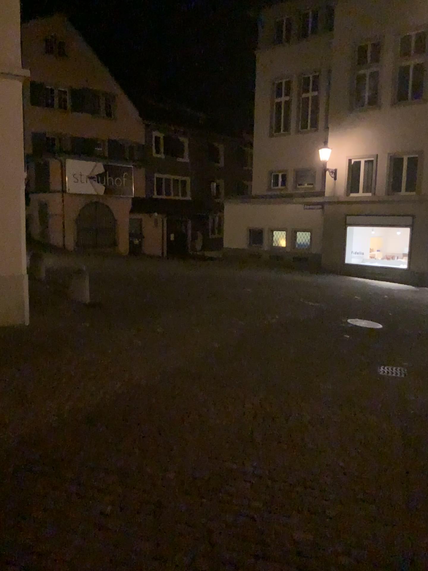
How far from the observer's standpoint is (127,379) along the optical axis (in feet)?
16.3

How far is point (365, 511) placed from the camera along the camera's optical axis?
9.56ft

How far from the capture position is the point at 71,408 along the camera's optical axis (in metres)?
4.13

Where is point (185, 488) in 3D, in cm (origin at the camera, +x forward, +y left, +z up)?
(299, 18, -132)

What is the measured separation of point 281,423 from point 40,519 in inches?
89.1

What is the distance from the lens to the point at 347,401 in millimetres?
4934

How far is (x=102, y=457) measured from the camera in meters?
3.30

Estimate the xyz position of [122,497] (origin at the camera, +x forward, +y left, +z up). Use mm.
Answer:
(2812, 536, -1292)

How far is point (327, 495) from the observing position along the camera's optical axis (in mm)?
3062

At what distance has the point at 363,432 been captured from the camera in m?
4.17

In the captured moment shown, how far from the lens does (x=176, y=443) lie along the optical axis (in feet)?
11.9

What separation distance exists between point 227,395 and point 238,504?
195cm

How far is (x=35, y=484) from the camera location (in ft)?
9.47

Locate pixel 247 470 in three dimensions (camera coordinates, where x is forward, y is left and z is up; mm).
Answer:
(3309, -239, -1334)
